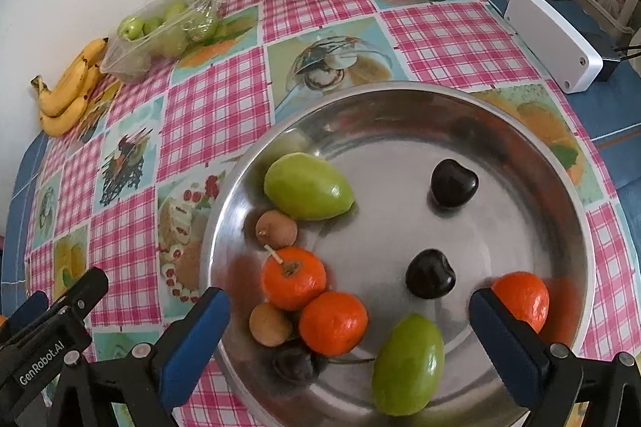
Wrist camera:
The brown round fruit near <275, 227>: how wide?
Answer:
about 2.6 centimetres
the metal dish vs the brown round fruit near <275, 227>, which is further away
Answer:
the metal dish
